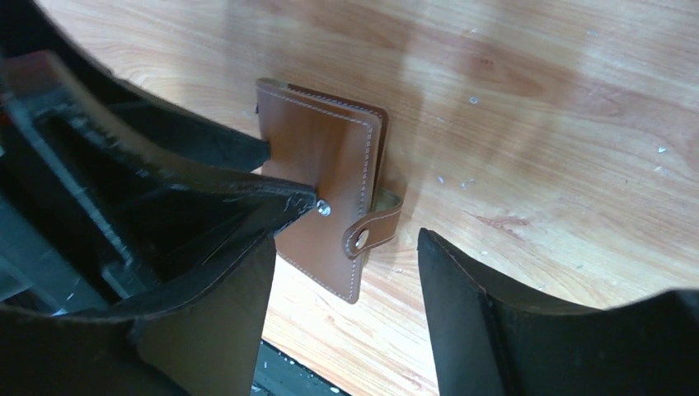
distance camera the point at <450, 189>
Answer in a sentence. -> The range from the camera to the point at <450, 189> is 6.7in.
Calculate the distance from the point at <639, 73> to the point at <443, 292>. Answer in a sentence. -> The segment joining the point at <639, 73> and the point at <443, 292> has a length of 4.0in.
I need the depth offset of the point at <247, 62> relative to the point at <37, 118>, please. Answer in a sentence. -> The extra depth of the point at <247, 62> over the point at <37, 118> is 4.8in.
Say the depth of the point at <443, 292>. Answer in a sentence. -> The point at <443, 292> is at a depth of 4.2in.
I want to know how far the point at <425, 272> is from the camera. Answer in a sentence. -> The range from the camera to the point at <425, 272> is 5.2in.
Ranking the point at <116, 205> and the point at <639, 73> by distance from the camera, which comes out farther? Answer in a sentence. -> Between the point at <116, 205> and the point at <639, 73>, the object deeper in the scene is the point at <639, 73>.
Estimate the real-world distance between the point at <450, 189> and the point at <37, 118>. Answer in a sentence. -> The point at <450, 189> and the point at <37, 118> are 6.0in apart.
